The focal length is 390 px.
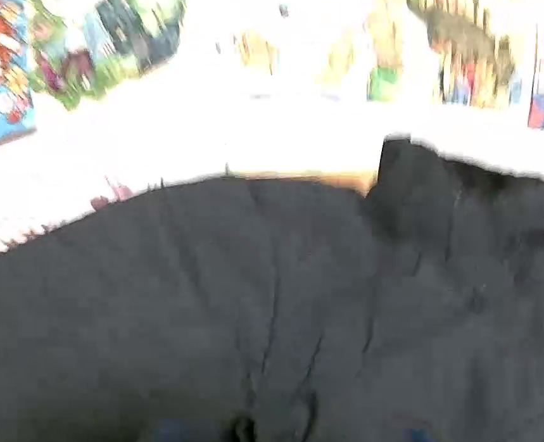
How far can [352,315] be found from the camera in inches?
8.38

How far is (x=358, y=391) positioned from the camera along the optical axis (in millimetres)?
169

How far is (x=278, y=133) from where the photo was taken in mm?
592

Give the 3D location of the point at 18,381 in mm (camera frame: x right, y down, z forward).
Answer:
(-107, 58, 129)

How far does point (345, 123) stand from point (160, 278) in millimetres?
472

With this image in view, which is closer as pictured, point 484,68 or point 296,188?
point 296,188

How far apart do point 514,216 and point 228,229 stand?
0.284m

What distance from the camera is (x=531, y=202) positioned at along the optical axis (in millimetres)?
344

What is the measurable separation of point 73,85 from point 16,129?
117mm

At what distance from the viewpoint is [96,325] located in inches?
6.47

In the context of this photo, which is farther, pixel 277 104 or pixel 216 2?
pixel 277 104

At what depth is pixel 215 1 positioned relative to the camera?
50.0cm

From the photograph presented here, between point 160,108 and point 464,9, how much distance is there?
50.1 centimetres

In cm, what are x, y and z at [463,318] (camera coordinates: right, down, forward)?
(11.2, 5.3, 20.6)

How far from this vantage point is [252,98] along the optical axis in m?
0.566

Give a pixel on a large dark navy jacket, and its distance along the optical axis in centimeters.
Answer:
[238, 294], 20.5 centimeters

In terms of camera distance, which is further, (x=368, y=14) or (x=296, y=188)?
(x=368, y=14)

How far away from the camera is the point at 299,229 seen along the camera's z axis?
0.843ft
